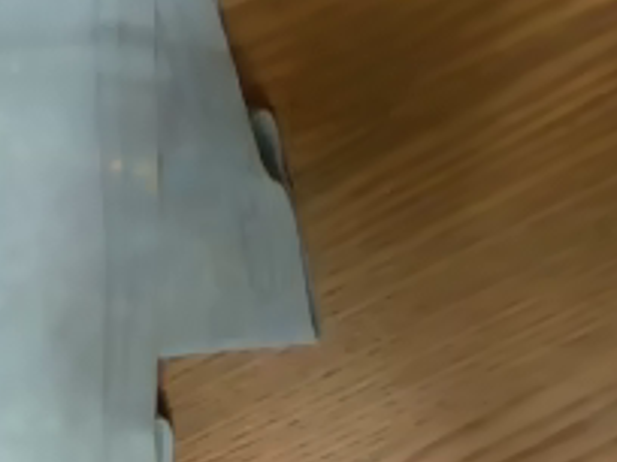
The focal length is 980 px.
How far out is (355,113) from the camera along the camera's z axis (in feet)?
0.857

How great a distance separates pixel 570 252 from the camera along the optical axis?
0.276 metres

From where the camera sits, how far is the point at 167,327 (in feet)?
0.906

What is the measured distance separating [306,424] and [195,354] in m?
0.039

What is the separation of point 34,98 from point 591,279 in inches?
6.25

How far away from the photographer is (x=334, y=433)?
0.956 ft

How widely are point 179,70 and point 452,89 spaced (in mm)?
71

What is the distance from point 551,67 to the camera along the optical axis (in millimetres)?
260

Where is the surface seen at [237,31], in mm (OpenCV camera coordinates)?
(-19, -51, 253)

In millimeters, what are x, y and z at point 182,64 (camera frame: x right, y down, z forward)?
(-33, -43, 254)

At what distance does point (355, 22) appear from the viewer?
0.833ft

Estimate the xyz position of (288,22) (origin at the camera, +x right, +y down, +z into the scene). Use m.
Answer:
(-0.006, -0.053, 0.253)

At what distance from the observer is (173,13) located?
9.82 inches

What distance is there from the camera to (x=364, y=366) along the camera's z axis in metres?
0.285

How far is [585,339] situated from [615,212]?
0.037 metres

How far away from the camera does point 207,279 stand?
0.892ft
